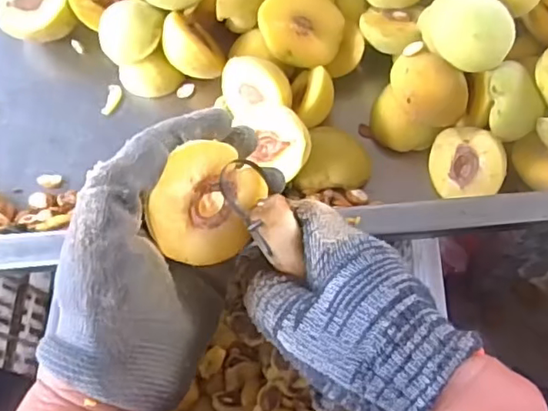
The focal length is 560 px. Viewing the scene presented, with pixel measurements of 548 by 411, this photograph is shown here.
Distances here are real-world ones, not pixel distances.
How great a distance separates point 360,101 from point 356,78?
23 mm

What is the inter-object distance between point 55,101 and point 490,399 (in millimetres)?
408

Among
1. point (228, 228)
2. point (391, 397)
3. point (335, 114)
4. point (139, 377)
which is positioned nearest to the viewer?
point (391, 397)

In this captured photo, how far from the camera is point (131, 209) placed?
0.263 metres

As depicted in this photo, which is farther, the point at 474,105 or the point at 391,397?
the point at 474,105

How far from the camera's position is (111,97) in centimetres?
48.5

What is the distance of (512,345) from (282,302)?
0.618m

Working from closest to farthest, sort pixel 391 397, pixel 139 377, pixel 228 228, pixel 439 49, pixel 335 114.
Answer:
pixel 391 397 < pixel 139 377 < pixel 228 228 < pixel 439 49 < pixel 335 114

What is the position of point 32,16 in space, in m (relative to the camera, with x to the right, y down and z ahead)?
(-0.192, -0.155, 0.487)

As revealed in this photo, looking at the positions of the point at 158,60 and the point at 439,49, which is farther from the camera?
the point at 158,60

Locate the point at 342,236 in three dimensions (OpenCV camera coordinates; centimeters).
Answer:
(3.4, 1.5, 27.1)

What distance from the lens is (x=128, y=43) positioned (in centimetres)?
45.3

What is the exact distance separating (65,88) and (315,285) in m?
0.325

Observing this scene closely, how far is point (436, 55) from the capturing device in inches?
15.08

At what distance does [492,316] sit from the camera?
2.500 feet

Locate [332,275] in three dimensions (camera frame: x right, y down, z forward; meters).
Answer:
(0.028, 0.033, 0.263)

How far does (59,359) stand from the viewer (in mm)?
256

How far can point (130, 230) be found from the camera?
0.856ft

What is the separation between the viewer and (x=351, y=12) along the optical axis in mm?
455

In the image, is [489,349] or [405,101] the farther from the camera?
[489,349]

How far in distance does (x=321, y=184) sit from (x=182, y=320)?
0.569ft

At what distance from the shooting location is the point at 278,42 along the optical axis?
1.403 feet

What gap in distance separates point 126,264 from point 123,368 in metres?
0.045
